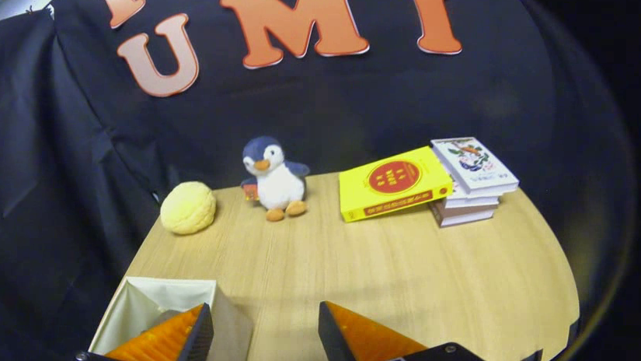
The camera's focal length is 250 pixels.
Straight-line distance, the storage box at column 160, row 303 to point column 450, row 267? Answer: around 56.9 centimetres
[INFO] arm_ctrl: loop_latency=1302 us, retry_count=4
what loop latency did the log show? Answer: 1302 us
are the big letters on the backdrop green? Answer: No, the letters on the backdrop are orange.
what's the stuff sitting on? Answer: a pale wood-grain tabletop
what is distance of the yellow book at column 395, row 183 to the camera Answer: around 58.6 centimetres
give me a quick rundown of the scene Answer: A wooden table stands in front of a dark cloth backdrop with big letters on it. On it are a plush penguin, a round pale yellow object, a yellow book leaning on a stack of other books, and a cream open-topped box. Two gripper fingers with orange pads show at the bottom edge.
Depth estimate for the plush penguin at column 274, row 179, please. Answer: around 62.0 centimetres
